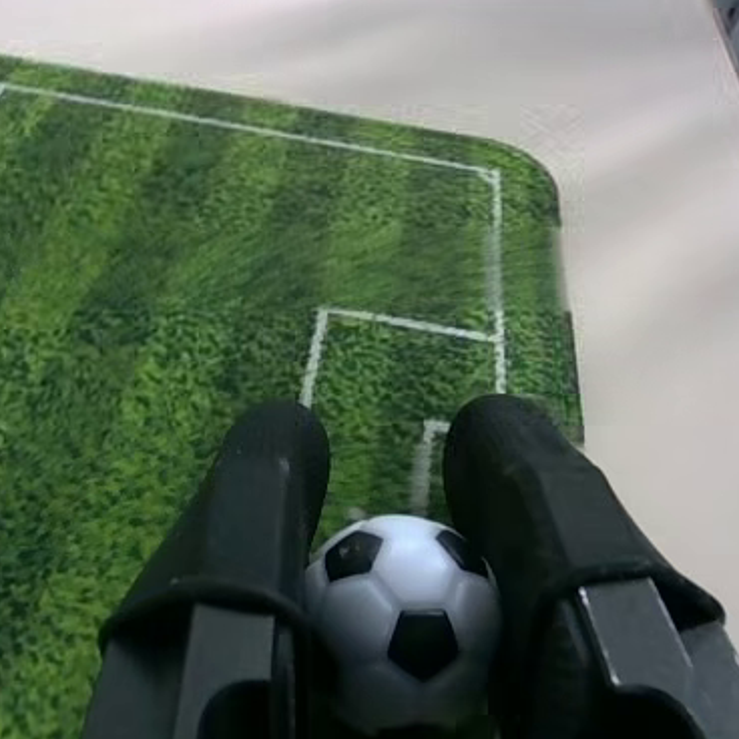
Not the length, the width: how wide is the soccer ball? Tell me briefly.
Probably around 1.7 cm.

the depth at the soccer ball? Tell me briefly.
7.5 cm, roughly.

